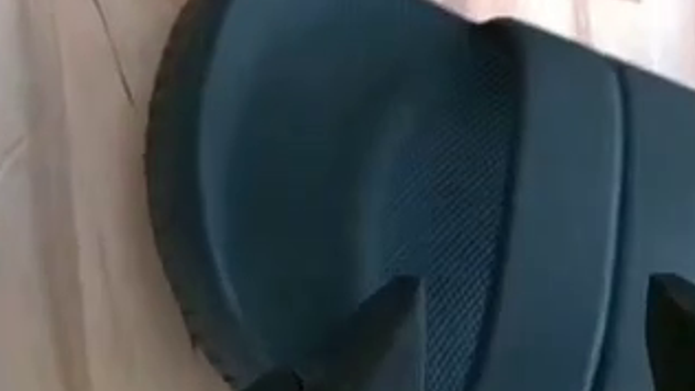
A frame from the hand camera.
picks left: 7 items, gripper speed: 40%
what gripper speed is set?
Gripper speed is set to 40%.

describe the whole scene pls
A dark blue slide-style sandal lies on a pale wood-look surface, with its wide strap toward the right. The footbed has a finely textured patch next to the strap. Dark gripper fingers poke in at the bottom and right edges.

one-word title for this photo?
Sandal

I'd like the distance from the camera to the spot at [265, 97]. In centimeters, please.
approximately 12.4 cm

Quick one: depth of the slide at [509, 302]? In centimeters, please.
approximately 12.0 cm

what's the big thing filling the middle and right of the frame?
dark blue slide sandal

